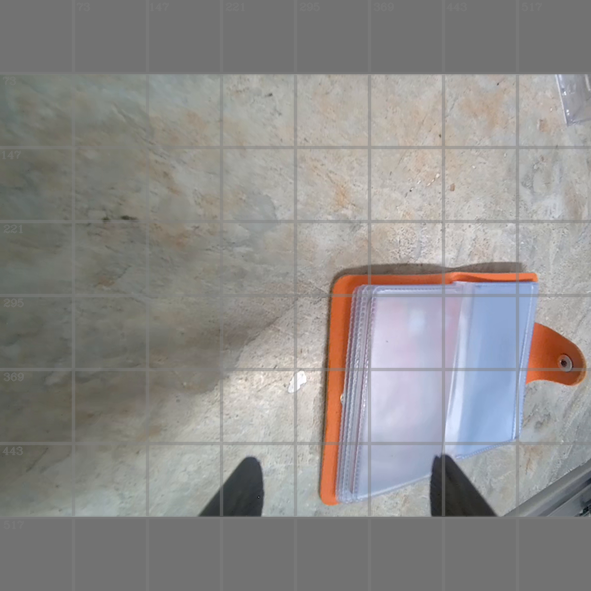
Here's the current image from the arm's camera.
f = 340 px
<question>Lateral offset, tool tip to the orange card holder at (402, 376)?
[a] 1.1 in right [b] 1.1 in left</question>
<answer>a</answer>
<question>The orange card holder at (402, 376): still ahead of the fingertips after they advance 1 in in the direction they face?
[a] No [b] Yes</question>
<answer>b</answer>
